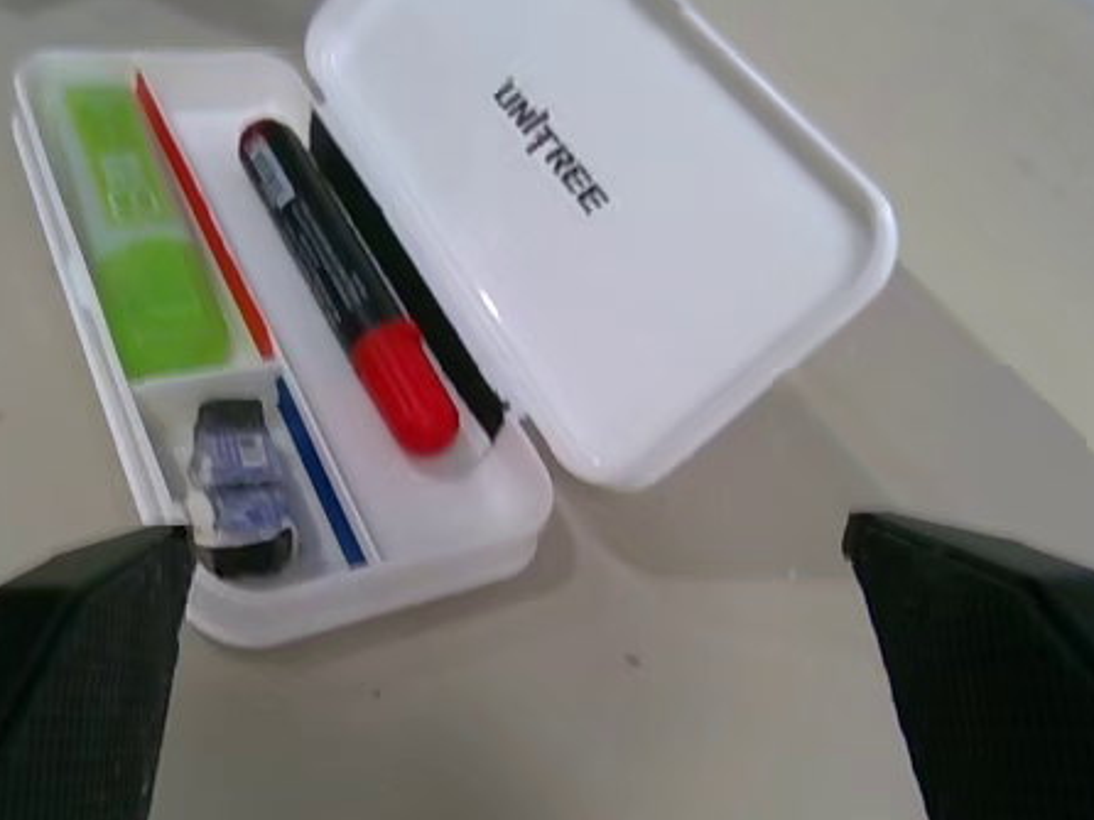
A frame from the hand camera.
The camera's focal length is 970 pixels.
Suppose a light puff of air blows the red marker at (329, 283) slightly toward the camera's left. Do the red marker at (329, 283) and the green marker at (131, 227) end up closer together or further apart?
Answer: Closer together
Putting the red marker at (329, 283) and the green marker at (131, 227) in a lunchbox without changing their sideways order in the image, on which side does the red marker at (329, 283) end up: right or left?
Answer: Right
